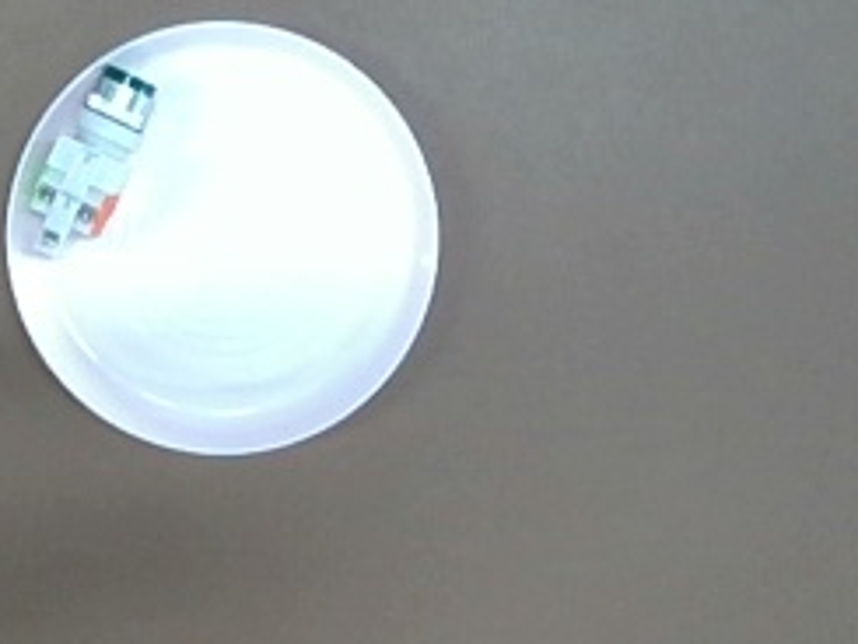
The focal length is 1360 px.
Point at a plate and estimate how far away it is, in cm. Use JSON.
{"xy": [246, 302], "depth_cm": 59.5}
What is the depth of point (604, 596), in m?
0.61
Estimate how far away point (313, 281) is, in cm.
59.1
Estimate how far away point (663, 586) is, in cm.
61.0
